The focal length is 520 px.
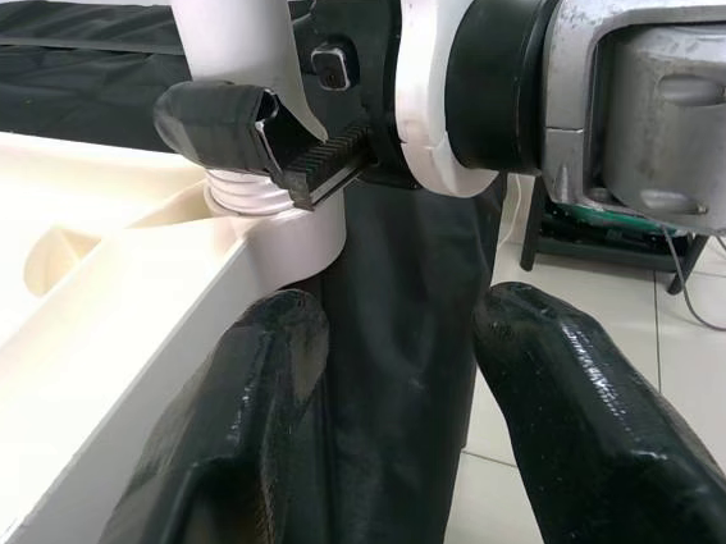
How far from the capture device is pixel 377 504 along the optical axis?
0.527ft

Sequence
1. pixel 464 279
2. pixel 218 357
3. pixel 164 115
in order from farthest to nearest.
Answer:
pixel 464 279 → pixel 164 115 → pixel 218 357

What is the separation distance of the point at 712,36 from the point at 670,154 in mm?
20

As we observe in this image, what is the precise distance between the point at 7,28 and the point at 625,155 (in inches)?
22.18

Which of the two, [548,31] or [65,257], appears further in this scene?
[65,257]

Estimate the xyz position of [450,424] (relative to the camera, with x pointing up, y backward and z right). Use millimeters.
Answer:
(-52, -179, 30)

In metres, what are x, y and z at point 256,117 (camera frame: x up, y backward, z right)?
(0.040, -0.133, -0.028)

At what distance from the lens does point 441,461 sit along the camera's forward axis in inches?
6.68

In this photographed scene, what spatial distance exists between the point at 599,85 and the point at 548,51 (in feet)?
0.040

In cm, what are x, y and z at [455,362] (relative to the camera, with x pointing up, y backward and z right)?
(-3.4, -19.5, 3.4)

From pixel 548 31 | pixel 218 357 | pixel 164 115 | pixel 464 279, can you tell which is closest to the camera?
pixel 218 357

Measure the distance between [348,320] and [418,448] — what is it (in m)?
0.059

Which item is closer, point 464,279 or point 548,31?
point 548,31

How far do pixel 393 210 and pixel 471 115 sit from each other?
5.18 inches

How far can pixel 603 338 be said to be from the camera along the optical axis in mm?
72

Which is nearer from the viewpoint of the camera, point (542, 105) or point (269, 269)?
point (542, 105)

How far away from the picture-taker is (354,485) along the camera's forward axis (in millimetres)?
165

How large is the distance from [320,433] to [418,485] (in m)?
0.037

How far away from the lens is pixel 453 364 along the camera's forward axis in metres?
0.195

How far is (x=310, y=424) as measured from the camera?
18.1cm

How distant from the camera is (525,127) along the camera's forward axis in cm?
11.4

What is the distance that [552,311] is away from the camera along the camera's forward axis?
0.078 meters

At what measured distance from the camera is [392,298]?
21.5cm
